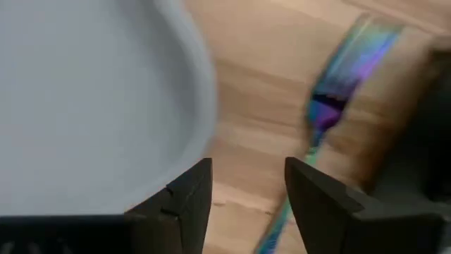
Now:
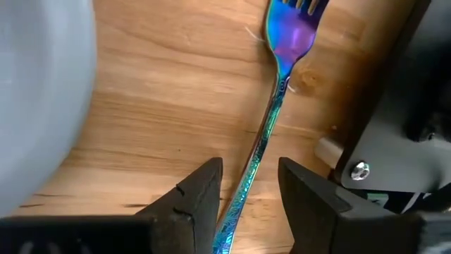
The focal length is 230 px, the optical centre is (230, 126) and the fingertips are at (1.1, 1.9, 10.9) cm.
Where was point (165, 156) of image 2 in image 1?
[240, 176]
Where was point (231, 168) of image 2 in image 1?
[279, 193]
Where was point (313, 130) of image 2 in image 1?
[344, 177]
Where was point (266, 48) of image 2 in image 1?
[306, 118]
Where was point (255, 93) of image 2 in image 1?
[299, 145]
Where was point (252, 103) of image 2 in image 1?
[297, 152]
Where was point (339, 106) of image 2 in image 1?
[365, 161]
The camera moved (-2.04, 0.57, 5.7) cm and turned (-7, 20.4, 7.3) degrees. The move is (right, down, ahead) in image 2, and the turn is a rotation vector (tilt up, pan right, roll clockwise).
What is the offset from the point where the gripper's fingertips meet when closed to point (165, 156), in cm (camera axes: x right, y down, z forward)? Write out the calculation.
Same point in image 1: (240, 176)
Lens distortion: small
With the camera's turn undone = (240, 176) rotated by (7, -20.4, -7.3) degrees = (161, 152)
Disparity in x = 161 − 165 = -4 px, too small to triangulate
Depth ≈ 9.6 cm
Right of the camera = (x − centre x) × depth / focal length = (165 − 230) × 9.6 / 230 = -2.7 cm
Down from the camera = (y − centre y) × depth / focal length = (156 − 126) × 9.6 / 230 = 1.3 cm
From the fingertips = (right, down, depth) − fingertips = (-2.7, 1.3, 9.6) − (1.1, 1.9, 10.9) = (-3.8, -0.6, -1.3) cm
Between the fingers? maybe
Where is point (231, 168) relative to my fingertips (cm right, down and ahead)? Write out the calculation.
Same point in image 1: (279, 193)
Lens distortion: small
With the camera's turn undone = (279, 193) rotated by (7, -20.4, -7.3) degrees = (202, 161)
Disparity in x = 202 − 231 = -29 px
Pixels from centre = 202 − 230 = -28 px
Depth = (focal length × move right − pixels from centre × move ahead) / disparity = (230 × (-2.04) − (-28) × 5.7) / (-29) = (-469.2 − (-159.6)) / (-29) = -309.6 / (-29) = 10.7 cm
Right of the camera = (x − centre x) × depth / focal length = (231 − 230) × 10.7 / 230 = 0.0 cm
Down from the camera = (y − centre y) × depth / focal length = (168 − 126) × 10.7 / 230 = 2.0 cm
From the fingertips = (right, down, depth) − fingertips = (0.0, 2.0, 10.7) − (1.1, 1.9, 10.9) = (-1.1, 0.1, -0.2) cm
Between the fingers? yes
